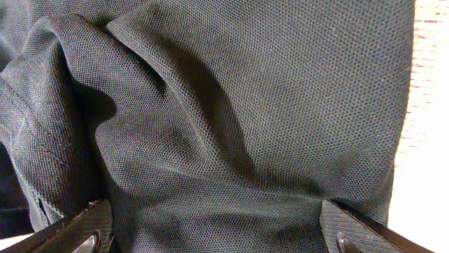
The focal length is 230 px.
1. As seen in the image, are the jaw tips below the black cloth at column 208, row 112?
Yes.
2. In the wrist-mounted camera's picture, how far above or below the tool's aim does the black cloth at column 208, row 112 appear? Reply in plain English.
Seen from the wrist camera, the black cloth at column 208, row 112 sits off the gripper axis vertically, at 3.9 centimeters up.
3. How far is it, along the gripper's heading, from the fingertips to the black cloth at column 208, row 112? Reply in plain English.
Looking down the gripper's axis, the fingertips are behind the black cloth at column 208, row 112 by 1.2 centimeters.
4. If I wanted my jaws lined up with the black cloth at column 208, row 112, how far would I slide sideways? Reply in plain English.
The lateral move that lines the hand up with the black cloth at column 208, row 112 is 0.5 centimeters left.
